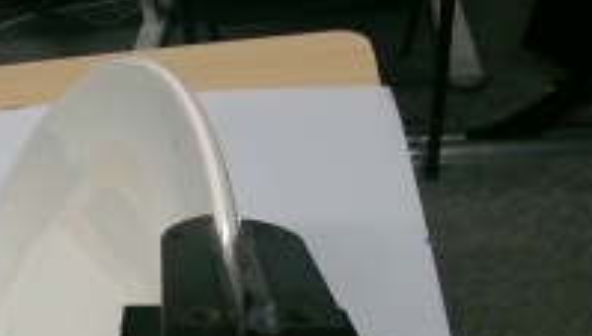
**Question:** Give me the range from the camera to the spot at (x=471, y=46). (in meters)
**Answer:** around 1.500 meters

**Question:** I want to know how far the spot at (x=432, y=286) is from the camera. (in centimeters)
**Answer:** around 28.5 centimeters

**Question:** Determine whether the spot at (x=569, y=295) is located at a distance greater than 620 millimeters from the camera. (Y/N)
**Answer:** Y

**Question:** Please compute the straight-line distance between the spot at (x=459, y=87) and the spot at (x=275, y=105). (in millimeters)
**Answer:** around 1143 millimeters

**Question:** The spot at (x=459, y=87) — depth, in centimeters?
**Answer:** around 146.7 centimeters

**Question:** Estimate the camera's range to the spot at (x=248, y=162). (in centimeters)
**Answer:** around 34.9 centimeters

